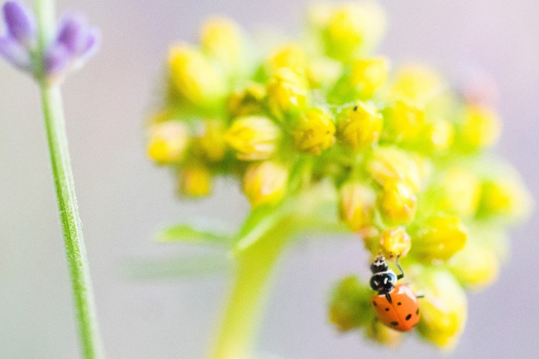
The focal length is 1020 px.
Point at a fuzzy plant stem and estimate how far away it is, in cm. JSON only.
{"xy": [247, 298], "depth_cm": 9.3}
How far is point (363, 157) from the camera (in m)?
0.08
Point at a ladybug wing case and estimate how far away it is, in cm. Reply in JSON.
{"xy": [398, 308], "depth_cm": 7.6}
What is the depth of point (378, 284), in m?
0.08
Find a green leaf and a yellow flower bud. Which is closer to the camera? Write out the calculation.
Green leaf: at (177, 266), depth ~ 10.6 cm
Yellow flower bud: at (441, 308), depth ~ 7.9 cm
Depths: 7.9 < 10.6
Closer: yellow flower bud
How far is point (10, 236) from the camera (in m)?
0.14
